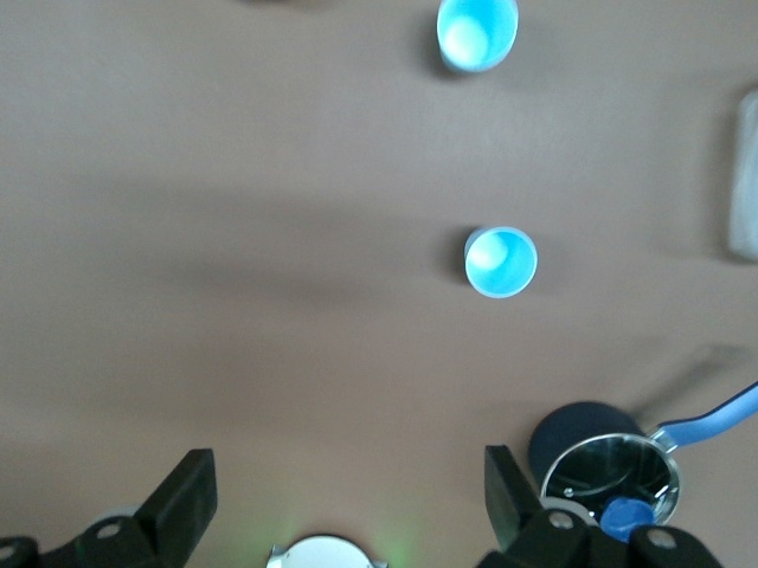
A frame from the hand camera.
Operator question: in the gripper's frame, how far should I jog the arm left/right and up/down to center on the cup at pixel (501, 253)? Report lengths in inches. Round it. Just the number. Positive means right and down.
+6, -2

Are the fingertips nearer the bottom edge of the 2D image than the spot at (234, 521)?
no

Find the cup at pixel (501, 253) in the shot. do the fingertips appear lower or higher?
lower

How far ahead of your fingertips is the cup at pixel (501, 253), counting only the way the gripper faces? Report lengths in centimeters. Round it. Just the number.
40

